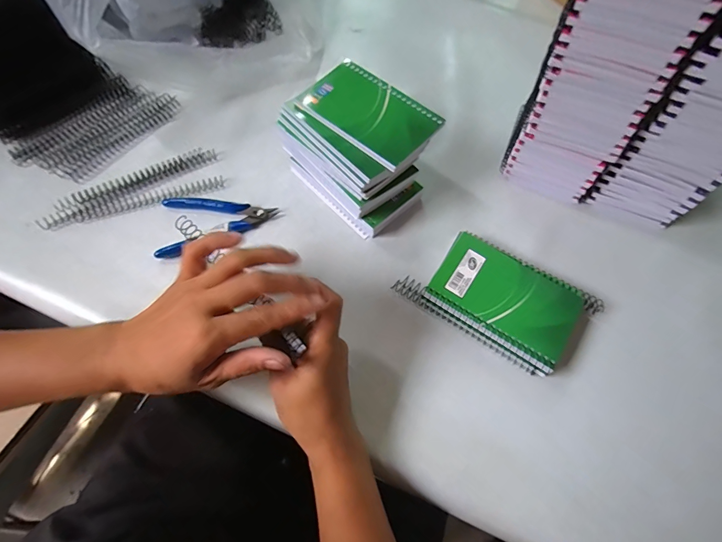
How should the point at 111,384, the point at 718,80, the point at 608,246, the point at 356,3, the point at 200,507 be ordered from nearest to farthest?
the point at 111,384 → the point at 718,80 → the point at 200,507 → the point at 608,246 → the point at 356,3

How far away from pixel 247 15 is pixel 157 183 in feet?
1.049

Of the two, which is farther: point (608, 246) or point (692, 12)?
point (608, 246)

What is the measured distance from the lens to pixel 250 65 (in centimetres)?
49.6

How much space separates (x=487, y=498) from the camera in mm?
305

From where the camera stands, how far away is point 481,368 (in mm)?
347

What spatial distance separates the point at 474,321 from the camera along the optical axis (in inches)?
13.76

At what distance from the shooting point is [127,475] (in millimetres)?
391

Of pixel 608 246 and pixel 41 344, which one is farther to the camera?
pixel 608 246

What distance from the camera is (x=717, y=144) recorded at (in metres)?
0.336

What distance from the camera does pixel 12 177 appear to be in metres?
0.423

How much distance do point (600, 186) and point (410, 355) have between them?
284mm

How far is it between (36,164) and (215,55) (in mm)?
243

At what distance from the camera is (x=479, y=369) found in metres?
0.347

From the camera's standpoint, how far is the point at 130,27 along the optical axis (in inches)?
19.25

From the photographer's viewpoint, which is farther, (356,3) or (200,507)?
(356,3)

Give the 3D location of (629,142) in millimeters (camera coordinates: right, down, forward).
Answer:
(257, -123, 368)

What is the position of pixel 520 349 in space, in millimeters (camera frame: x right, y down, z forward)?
(140, 69, 338)

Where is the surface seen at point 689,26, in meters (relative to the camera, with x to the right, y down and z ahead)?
(0.233, -0.173, 0.272)

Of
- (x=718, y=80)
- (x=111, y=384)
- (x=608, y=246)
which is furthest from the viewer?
(x=608, y=246)

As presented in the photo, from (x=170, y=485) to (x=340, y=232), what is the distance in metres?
0.308

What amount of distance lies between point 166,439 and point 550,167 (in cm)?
50.4

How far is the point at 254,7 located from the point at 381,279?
1.549 feet
